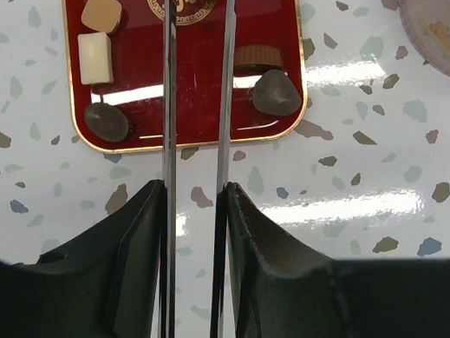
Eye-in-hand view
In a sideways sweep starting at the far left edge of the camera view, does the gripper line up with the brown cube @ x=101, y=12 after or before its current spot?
Before.
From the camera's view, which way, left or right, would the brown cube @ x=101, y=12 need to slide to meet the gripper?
Right.
